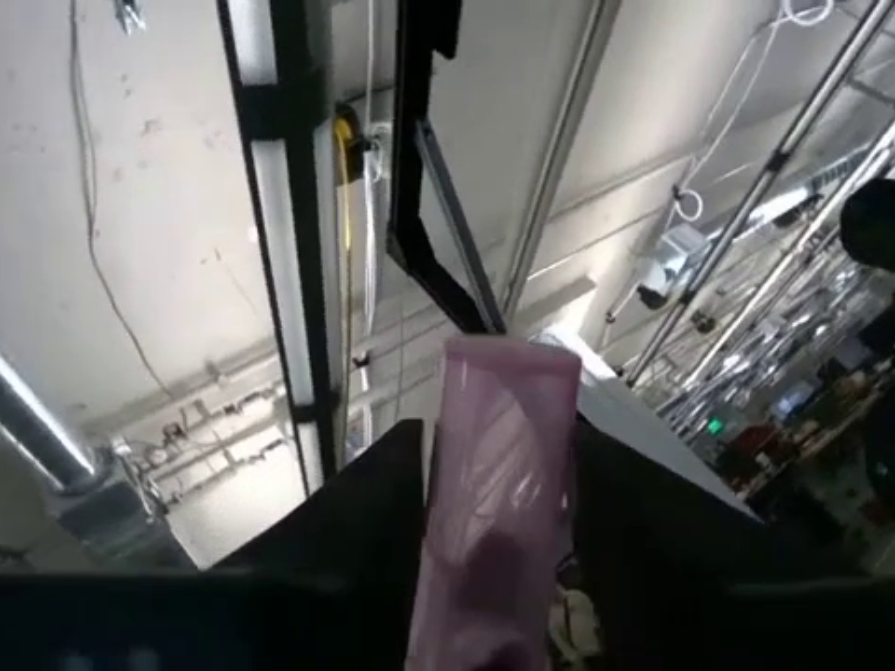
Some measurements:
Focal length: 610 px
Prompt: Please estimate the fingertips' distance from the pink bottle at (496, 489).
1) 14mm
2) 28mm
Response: 1

